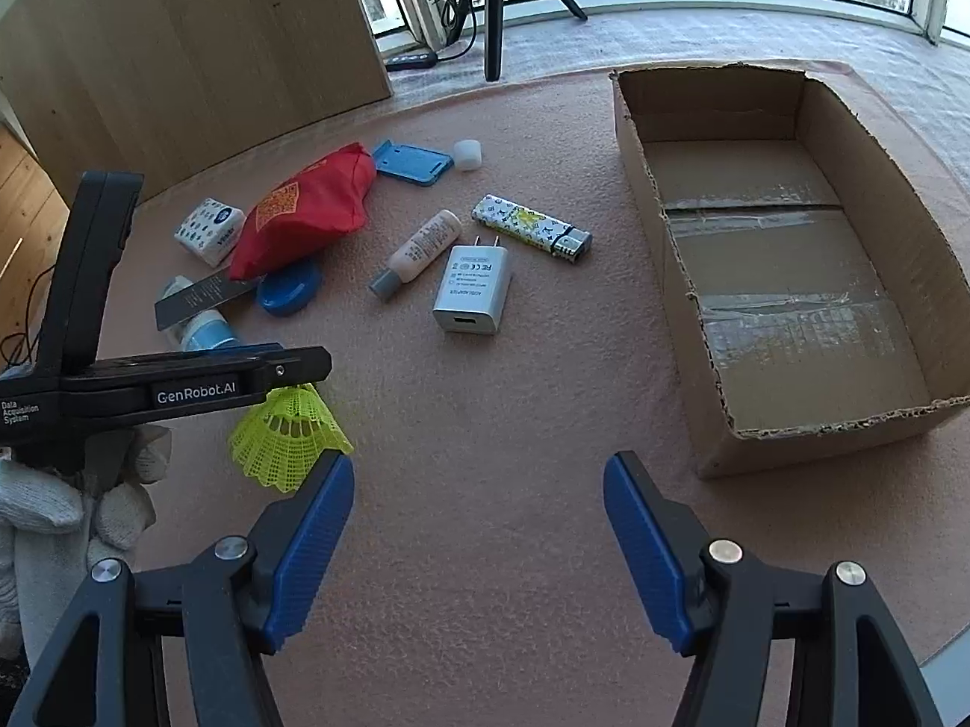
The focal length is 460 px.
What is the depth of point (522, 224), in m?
0.286
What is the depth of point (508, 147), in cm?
34.9
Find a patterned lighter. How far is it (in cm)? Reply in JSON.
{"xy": [513, 219], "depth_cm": 29.0}
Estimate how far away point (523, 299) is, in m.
0.269
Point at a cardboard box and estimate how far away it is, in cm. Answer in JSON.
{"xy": [824, 316], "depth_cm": 20.9}
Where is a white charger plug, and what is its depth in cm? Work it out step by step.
Pixel: (476, 280)
Opposite edges: (463, 331), (483, 246)
Size in the image = √((483 - 463)² + (331 - 246)²) = 87 px
Actual size ≈ 5.1 cm
Depth = focal length × actual size / size in the image = 460 × 5.1 / 87 = 27.0 cm
